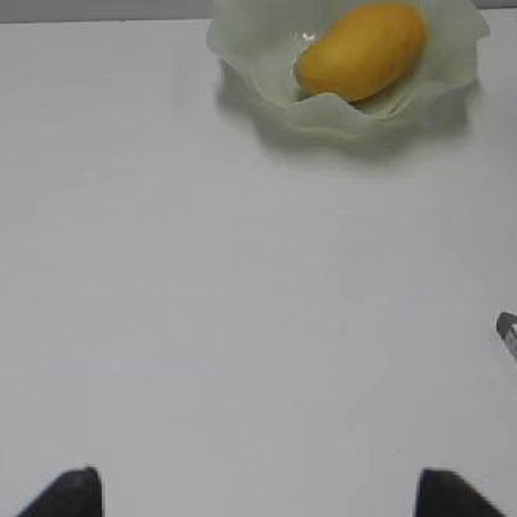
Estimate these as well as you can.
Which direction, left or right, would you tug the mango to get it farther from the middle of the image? right
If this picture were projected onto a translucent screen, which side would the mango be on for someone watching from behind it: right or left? left
